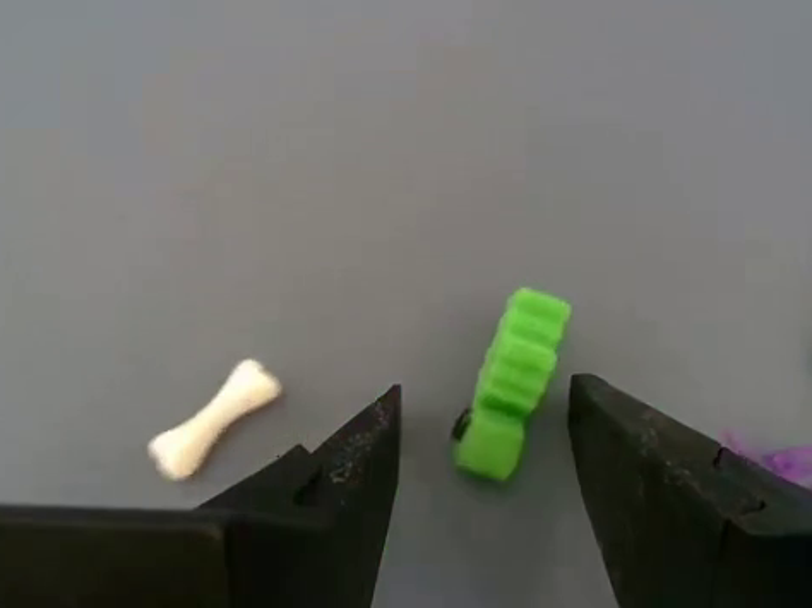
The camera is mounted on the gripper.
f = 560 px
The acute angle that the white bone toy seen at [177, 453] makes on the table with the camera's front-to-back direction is 40°.
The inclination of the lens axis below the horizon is 68°.
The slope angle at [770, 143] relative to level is 0°.
